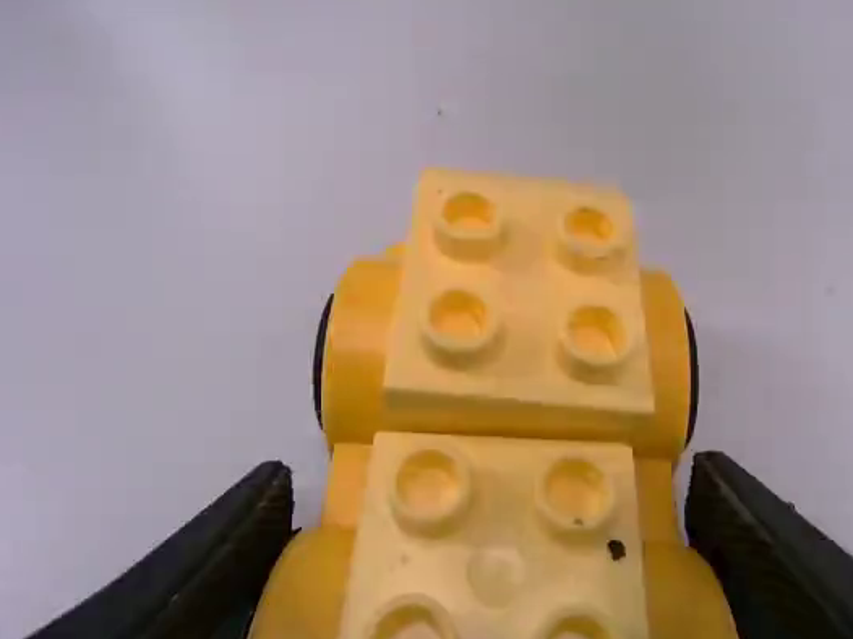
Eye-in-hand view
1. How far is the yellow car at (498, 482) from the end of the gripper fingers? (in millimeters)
22 mm
